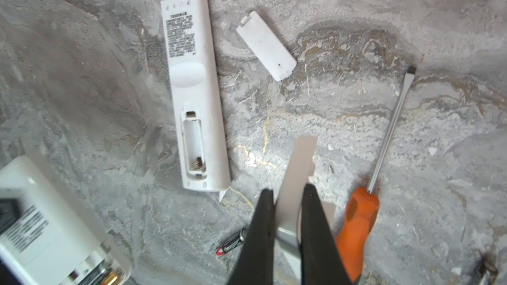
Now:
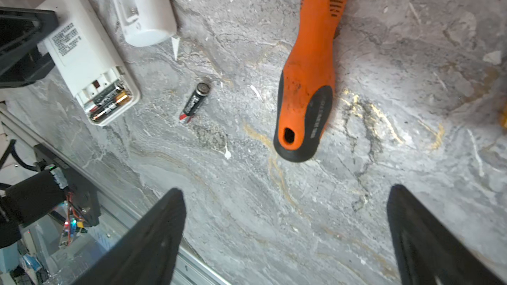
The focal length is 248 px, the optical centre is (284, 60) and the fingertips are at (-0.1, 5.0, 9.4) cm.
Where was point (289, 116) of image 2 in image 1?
out of view
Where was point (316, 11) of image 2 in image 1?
[360, 228]
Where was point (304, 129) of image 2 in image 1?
out of view
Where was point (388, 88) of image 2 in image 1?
[394, 271]
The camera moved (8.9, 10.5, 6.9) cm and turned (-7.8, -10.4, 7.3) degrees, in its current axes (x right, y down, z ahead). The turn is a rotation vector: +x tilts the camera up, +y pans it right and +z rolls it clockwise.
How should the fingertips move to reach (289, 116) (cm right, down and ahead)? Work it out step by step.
Match in image 1: out of view, so can't triangulate
Depth ≈ 12.8 cm
Right of the camera ≈ 0.2 cm
Down from the camera ≈ 2.7 cm
From the fingertips = (right, down, depth) - fingertips = (0.2, 2.7, 12.8) - (-0.1, 5.0, 9.4) = (0.3, -2.3, 3.4) cm
Between the fingers? no
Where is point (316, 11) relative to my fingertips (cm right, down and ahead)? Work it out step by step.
Match in image 1: (360, 228)
Lens distortion: small, but non-square pixels can throw off triangulation
Depth ≈ 11.7 cm
Right of the camera = (x - centre x) * depth / focal length = (316 - 284) * 11.7 / 248 = 1.5 cm
Down from the camera = (y - centre y) * depth / focal length = (11 - 60) * 11.7 / 248 = -2.3 cm
From the fingertips = (right, down, depth) - fingertips = (1.5, -2.3, 11.7) - (-0.1, 5.0, 9.4) = (1.6, -7.3, 2.3) cm
Between the fingers? no
